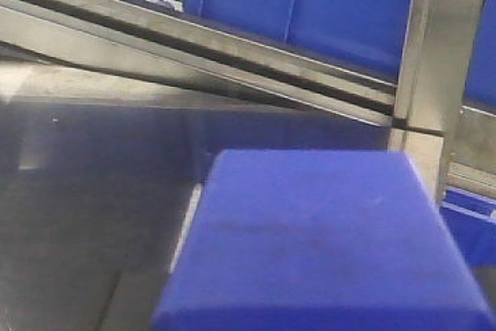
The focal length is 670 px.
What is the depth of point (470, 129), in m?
0.686
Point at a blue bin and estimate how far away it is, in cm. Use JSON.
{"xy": [323, 323], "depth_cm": 7.6}
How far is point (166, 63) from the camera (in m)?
0.699
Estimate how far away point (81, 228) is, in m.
0.475
